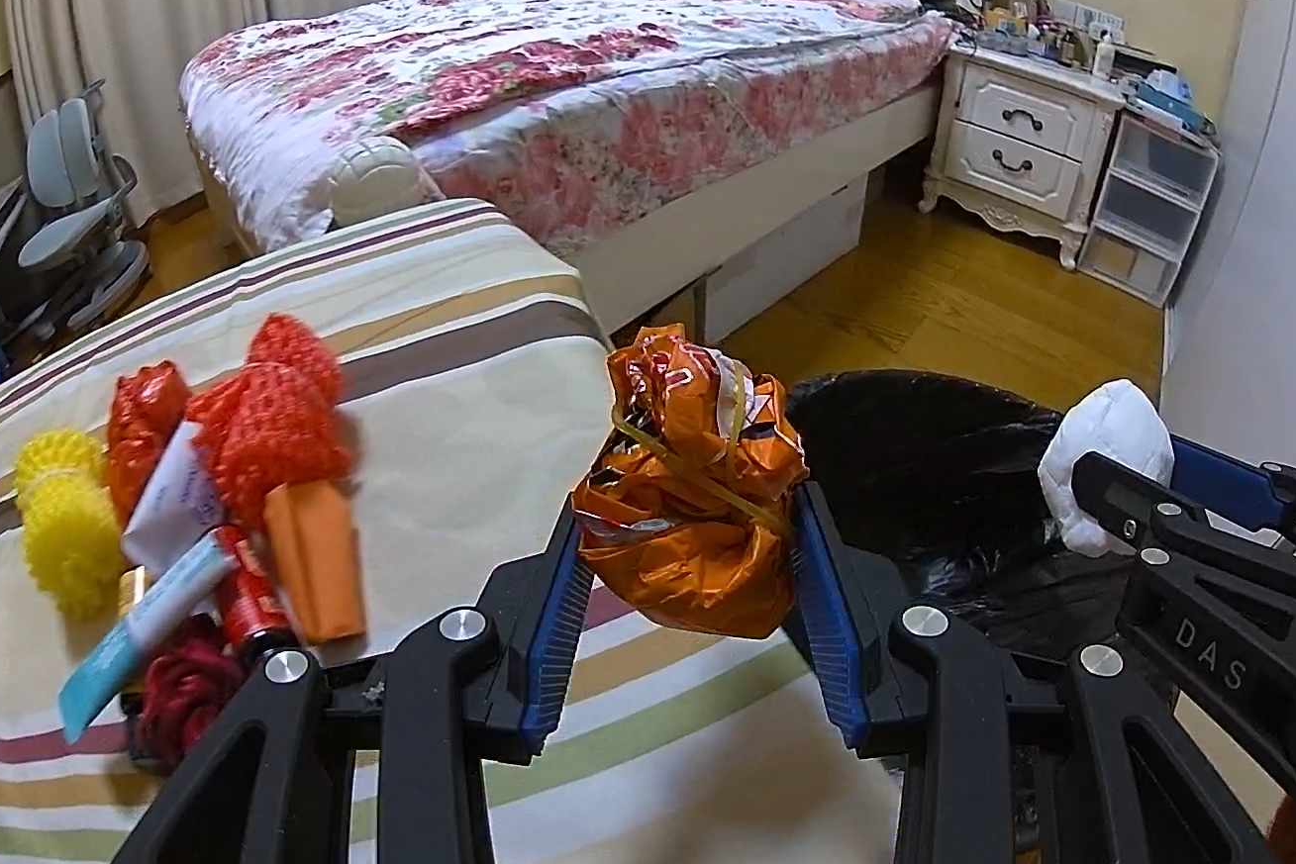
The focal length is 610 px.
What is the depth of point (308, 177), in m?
0.501
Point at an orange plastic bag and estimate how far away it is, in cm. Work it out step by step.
Position in the image: (680, 508)
Edge pixels: (673, 626), (707, 349)
Size in pixels = sqrt((707 - 673)**2 + (626 - 349)**2) = 279 px
Actual size ~ 5.1 cm
Depth = focal length * actual size / size in pixels = 610 * 5.1 / 279 = 11.2 cm
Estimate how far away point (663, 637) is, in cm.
16.1
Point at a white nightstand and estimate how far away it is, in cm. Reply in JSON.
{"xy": [1021, 129], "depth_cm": 143.3}
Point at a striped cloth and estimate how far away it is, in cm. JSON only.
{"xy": [696, 825], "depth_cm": 11.7}
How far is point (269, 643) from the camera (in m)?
0.127
